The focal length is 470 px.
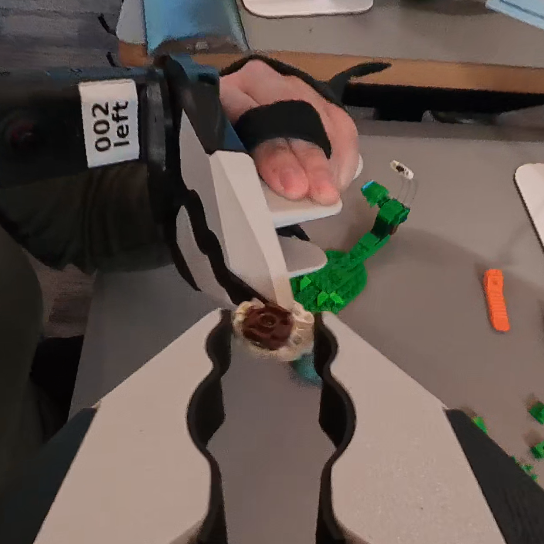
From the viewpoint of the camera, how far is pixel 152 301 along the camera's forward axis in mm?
474

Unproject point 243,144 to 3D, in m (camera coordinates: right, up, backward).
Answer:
(-0.012, 0.049, -0.207)

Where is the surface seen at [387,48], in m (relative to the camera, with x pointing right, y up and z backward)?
(0.138, 0.255, -0.625)

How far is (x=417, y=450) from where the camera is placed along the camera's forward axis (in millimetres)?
80

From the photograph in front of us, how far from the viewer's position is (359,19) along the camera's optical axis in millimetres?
664

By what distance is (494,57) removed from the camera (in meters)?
0.629

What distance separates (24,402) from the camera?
36.7cm

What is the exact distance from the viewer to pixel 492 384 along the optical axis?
433 mm

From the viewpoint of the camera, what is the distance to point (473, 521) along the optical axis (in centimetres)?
6.6

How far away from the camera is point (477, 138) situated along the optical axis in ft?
2.162

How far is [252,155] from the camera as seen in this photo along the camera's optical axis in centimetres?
20.6
